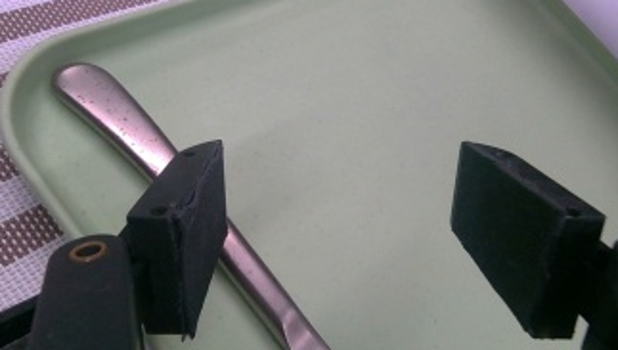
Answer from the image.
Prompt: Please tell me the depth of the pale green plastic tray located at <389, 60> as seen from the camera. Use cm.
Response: Around 21.8 cm

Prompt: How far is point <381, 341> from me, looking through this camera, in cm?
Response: Around 14.8 cm

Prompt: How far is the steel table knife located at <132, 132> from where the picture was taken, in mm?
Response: Around 134 mm

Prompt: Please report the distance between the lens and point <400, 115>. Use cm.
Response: Around 20.4 cm

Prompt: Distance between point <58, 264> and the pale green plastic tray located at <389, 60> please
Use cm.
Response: Around 19.0 cm

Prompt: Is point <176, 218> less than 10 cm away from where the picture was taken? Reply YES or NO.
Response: YES

